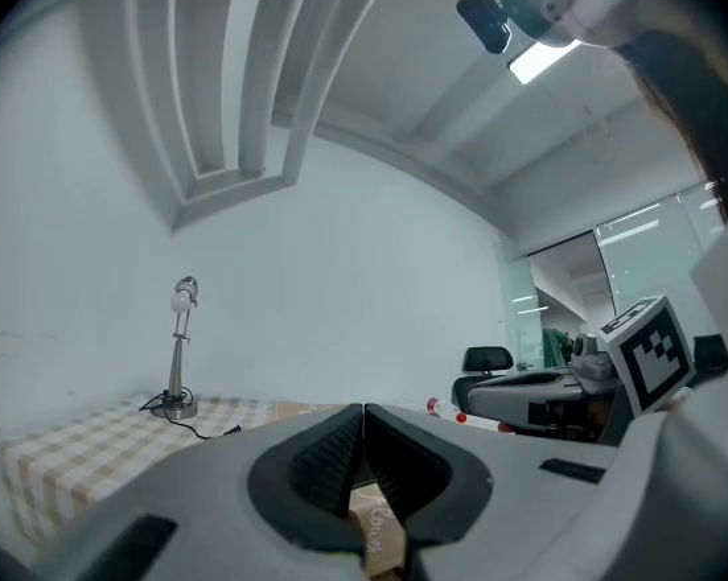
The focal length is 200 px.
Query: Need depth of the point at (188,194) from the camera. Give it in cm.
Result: about 77.4 cm
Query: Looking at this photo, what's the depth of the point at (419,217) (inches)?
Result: about 58.0 in
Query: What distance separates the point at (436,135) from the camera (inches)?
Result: about 80.9 in
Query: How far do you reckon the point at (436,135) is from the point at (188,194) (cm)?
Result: about 260.3 cm
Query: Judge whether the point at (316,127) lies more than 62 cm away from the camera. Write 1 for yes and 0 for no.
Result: 1
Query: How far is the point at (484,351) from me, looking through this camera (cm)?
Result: about 130.3 cm
